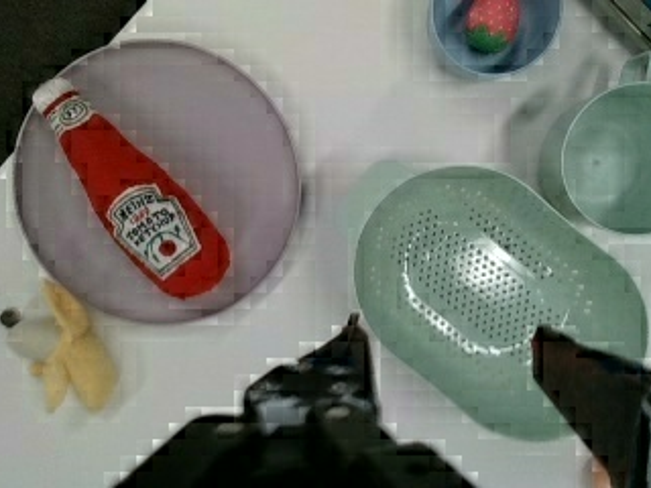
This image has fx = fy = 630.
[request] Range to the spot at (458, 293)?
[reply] The depth is 55.3 cm.
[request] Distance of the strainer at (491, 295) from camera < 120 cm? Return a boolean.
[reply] True
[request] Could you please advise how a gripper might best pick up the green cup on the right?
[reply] Grip it gently by its handle or rim and keep it upright.
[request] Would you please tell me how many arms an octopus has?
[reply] Eight arms
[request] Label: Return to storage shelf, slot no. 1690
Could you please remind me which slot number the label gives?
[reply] Slot no. 1690
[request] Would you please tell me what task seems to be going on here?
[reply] Picking up and moving tabletop items
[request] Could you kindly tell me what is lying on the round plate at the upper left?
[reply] It is a red Heinz tomato ketchup bottle that looks like a soft toy.
